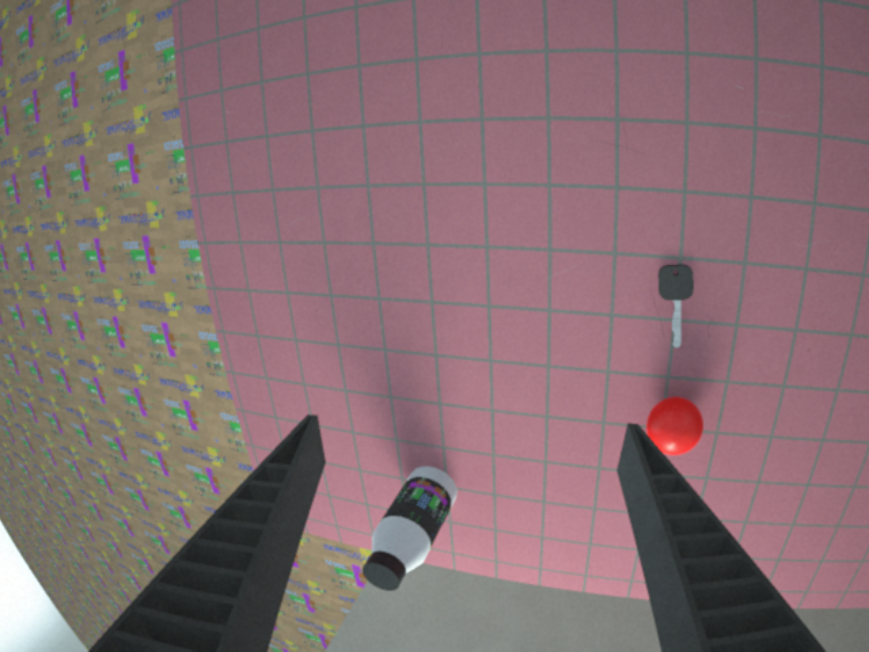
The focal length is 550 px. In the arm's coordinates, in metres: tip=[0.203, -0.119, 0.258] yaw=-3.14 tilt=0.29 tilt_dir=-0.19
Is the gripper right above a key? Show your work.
Key: pixel (676, 292)
Spot straight below the gripper: (574, 242)
Gap right in the image: about 0.069 m
Gap up in the image: about -0.023 m
Image right, in the arm's axes = (cos(yaw), sin(yaw)) = (cos(-3.14), sin(-3.14)) = (-1.000, -0.002)
Image up, in the arm's axes = (-sin(yaw), cos(yaw)) = (0.002, -1.000)
Move = gap right * image right + gap up * image up = 0.069 * (-1.000, -0.002) + (-0.023) * (0.002, -1.000) = (-0.069, 0.023) m
New position = tip + move = (0.203, -0.119) + (-0.069, 0.023) = (0.134, -0.096) m
Length of the move = sqrt((-0.069)^2 + 0.023^2) = 0.073 m
Lined up (within 0.02 m)? 0.073 >= 0.02, so no
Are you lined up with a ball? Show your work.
Ball: pixel (675, 425)
Spot straight below the gripper: (574, 242)
Gap right in the image: about 0.082 m
Gap up in the image: about -0.101 m
Image right, in the arm's axes = (cos(yaw), sin(yaw)) = (cos(-3.14), sin(-3.14)) = (-1.000, -0.002)
Image up, in the arm's axes = (-sin(yaw), cos(yaw)) = (0.002, -1.000)
Move = gap right * image right + gap up * image up = 0.082 * (-1.000, -0.002) + (-0.101) * (0.002, -1.000) = (-0.082, 0.101) m
New position = tip + move = (0.203, -0.119) + (-0.082, 0.101) = (0.121, -0.018) m
Length of the move = sqrt((-0.082)^2 + 0.101^2) = 0.130 m
Lined up (within 0.02 m)? 0.130 >= 0.02, so no
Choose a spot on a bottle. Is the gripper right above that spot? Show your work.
Bottle: pixel (409, 527)
Spot straight below the gripper: (574, 242)
Gap right in the image: about -0.090 m
Gap up in the image: about -0.207 m
Image right, in the arm's axes = (cos(yaw), sin(yaw)) = (cos(-3.14), sin(-3.14)) = (-1.000, -0.002)
Image up, in the arm's axes = (-sin(yaw), cos(yaw)) = (0.002, -1.000)
Move = gap right * image right + gap up * image up = -0.090 * (-1.000, -0.002) + (-0.207) * (0.002, -1.000) = (0.090, 0.207) m
New position = tip + move = (0.203, -0.119) + (0.090, 0.207) = (0.293, 0.088) m
Length of the move = sqrt(0.090^2 + 0.207^2) = 0.226 m
Lined up (within 0.02 m)? 0.226 >= 0.02, so no
